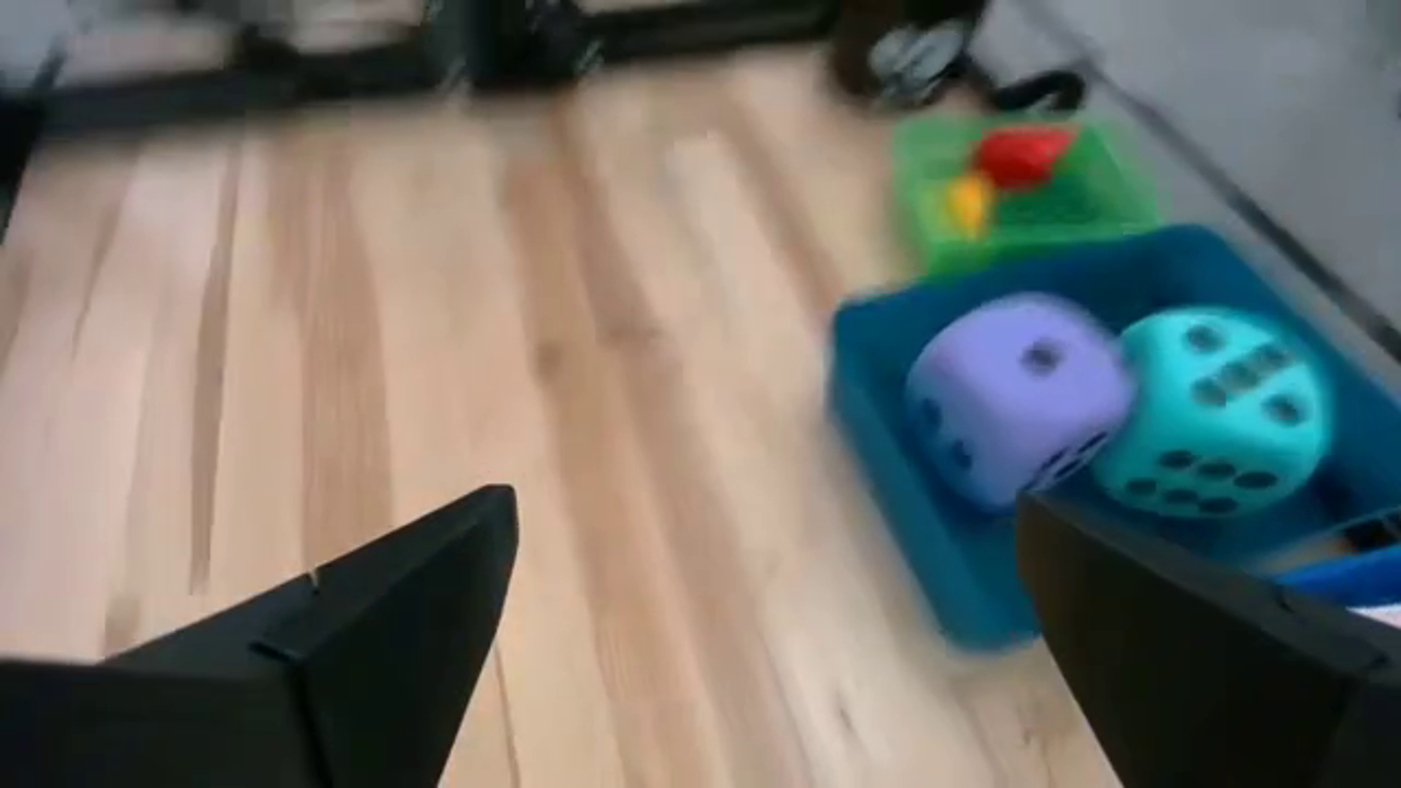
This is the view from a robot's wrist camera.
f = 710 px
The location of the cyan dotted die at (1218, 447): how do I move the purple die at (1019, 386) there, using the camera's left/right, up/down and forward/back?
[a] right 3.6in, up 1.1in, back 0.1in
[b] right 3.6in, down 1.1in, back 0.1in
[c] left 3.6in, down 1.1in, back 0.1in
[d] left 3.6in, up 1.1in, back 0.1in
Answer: [b] right 3.6in, down 1.1in, back 0.1in
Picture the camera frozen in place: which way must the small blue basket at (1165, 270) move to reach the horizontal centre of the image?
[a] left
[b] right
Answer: [a] left
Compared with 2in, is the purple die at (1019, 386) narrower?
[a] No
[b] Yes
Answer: [a] No
